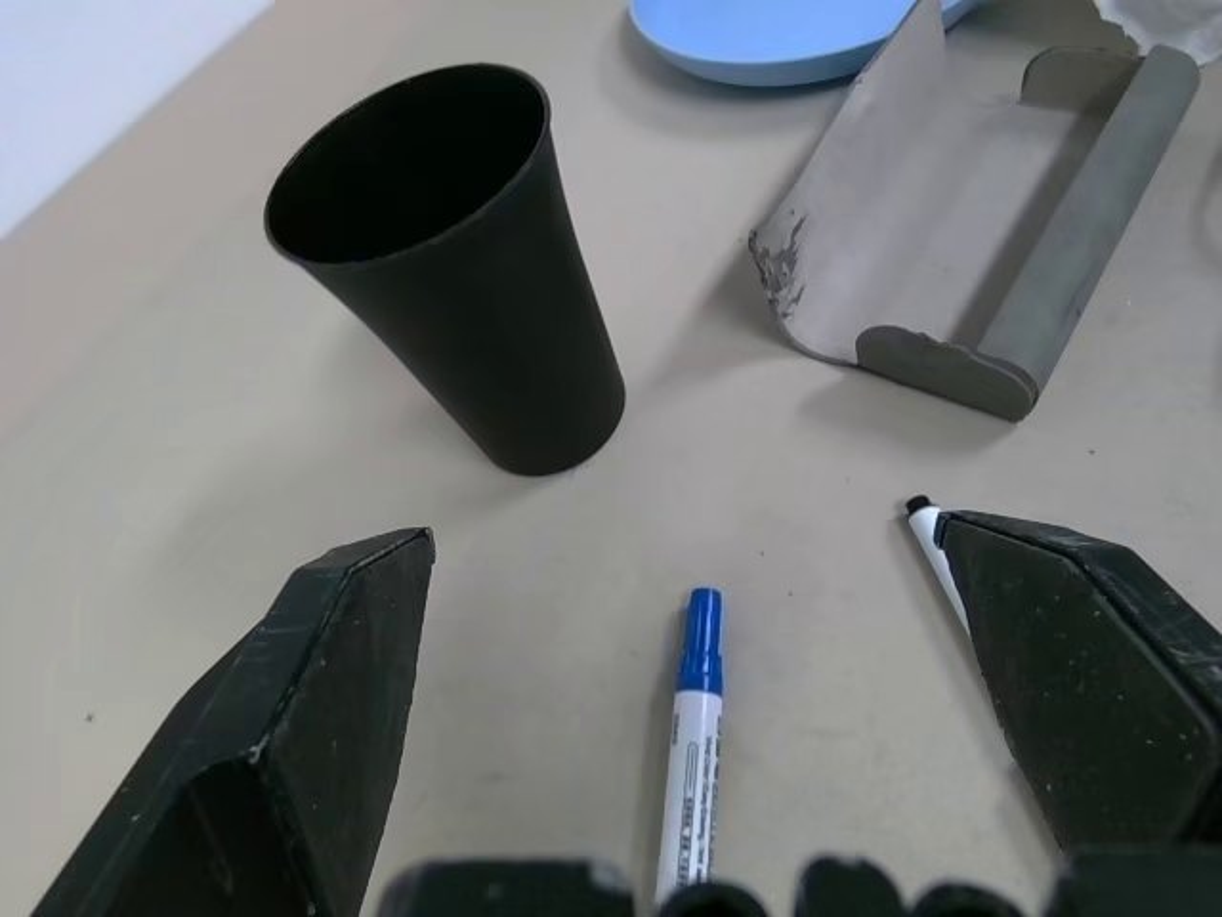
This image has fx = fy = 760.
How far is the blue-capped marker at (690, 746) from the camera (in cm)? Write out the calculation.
Physical size ≈ 1.2 cm
Endpoints: (670, 745), (718, 749)
Size in pixels = √((718 − 670)² + (749 − 745)²) = 48 px
Depth = focal length × physical size ÷ size in pixels = 760 × 1.2 ÷ 48 = 19.0 cm
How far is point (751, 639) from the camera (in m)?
0.220
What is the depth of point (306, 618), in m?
0.071
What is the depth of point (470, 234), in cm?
17.1
